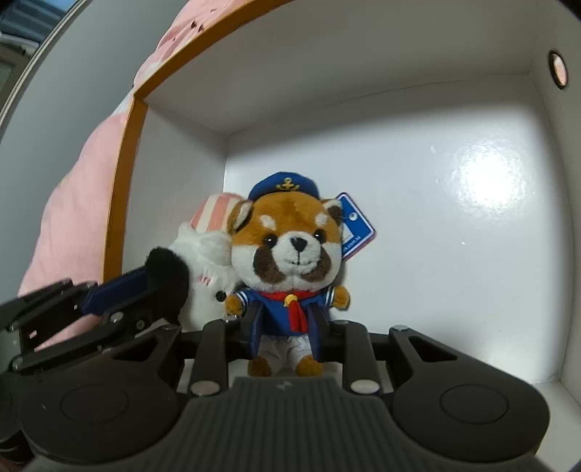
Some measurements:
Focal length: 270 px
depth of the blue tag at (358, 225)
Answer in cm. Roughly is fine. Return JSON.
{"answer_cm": 18}
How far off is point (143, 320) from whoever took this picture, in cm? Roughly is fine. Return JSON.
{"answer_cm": 13}
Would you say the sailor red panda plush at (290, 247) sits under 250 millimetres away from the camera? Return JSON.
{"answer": true}
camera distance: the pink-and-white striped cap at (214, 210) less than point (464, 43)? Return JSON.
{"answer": false}
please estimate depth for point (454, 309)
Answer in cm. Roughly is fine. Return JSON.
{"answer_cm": 14}
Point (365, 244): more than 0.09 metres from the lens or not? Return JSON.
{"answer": true}
